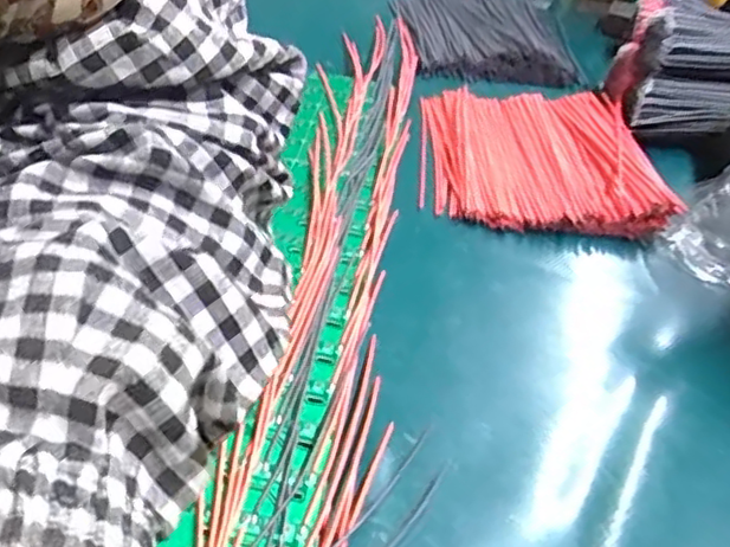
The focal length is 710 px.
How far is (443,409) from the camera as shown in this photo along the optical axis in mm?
266

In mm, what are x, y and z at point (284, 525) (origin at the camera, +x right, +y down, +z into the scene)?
(-25, 77, 211)

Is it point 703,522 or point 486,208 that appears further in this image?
point 486,208

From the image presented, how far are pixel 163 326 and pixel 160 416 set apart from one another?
0.071 ft

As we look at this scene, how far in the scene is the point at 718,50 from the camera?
42.1 centimetres

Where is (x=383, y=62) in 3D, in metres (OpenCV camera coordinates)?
(0.009, -0.129, 0.458)

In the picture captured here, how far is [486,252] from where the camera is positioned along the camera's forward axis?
1.136 ft

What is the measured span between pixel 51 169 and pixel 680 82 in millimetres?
354

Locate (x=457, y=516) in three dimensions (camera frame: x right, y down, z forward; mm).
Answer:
(29, 79, 233)

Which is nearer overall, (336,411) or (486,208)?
(336,411)

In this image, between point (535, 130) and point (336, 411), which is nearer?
point (336, 411)

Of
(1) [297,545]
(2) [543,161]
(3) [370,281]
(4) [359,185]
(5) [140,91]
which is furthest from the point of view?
(2) [543,161]

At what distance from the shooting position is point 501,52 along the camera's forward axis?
47.8cm

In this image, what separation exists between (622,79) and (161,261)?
0.36 metres

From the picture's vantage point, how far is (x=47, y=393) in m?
0.15

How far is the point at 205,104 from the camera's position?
0.795 ft

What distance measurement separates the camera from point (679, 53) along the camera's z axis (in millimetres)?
426

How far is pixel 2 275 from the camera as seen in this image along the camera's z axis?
0.16 metres

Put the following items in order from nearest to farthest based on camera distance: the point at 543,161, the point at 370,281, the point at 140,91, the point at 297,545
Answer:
the point at 297,545, the point at 140,91, the point at 370,281, the point at 543,161

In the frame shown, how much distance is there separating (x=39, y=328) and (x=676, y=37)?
0.38m

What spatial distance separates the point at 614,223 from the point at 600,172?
0.04 meters

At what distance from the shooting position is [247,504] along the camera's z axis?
0.21 metres

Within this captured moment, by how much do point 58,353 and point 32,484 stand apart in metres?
0.03
